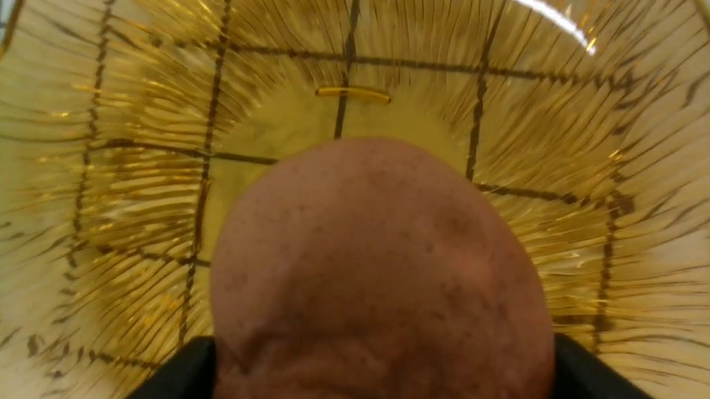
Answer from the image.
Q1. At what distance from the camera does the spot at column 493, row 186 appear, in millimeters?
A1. 209 mm.

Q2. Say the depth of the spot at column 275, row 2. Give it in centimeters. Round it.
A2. 22 cm.

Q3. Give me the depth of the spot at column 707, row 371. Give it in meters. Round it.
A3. 0.17 m.

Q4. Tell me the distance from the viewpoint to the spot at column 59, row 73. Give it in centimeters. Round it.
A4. 21 cm.

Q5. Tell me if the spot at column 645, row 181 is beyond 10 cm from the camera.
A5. Yes.

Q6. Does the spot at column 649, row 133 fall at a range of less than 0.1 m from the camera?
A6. No.

